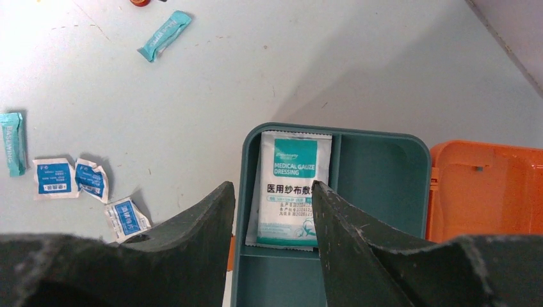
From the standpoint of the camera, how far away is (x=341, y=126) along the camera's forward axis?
0.35 meters

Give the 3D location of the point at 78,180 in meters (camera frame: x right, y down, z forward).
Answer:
(-0.236, 0.031, 0.329)

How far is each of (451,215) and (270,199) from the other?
187 mm

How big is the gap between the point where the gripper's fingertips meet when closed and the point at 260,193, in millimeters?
86

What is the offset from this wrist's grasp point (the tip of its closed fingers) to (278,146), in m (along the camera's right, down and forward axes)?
(0.005, -0.024, 0.080)

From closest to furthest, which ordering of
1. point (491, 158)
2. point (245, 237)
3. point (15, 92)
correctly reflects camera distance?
point (245, 237)
point (491, 158)
point (15, 92)

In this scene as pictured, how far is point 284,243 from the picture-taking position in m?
0.23

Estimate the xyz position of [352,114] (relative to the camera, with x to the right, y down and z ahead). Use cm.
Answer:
(10.1, -5.1, 35.4)

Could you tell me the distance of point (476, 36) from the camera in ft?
1.20

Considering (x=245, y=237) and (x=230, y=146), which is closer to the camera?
(x=245, y=237)

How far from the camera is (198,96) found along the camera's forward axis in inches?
13.50

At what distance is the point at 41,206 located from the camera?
0.33m

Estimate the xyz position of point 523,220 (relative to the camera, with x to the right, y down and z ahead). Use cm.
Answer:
(27.0, 7.1, 29.4)

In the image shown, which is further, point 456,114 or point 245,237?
point 456,114

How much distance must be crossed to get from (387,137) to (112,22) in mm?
347

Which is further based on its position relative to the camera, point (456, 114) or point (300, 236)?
point (456, 114)

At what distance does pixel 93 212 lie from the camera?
33.6cm

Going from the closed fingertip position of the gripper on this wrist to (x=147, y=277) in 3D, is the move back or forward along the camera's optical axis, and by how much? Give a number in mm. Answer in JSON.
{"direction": "back", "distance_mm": 98}

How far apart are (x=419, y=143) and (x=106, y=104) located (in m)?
0.35

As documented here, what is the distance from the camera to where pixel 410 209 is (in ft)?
0.78

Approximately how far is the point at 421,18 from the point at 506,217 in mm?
263

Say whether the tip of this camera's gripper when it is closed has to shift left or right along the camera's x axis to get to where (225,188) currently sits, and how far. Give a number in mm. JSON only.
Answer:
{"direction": "left", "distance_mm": 22}

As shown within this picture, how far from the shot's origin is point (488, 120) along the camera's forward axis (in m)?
0.37

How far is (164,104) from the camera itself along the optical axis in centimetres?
34.1

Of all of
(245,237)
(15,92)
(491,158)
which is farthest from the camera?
(15,92)

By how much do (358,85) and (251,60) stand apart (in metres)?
0.14

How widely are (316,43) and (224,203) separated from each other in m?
0.30
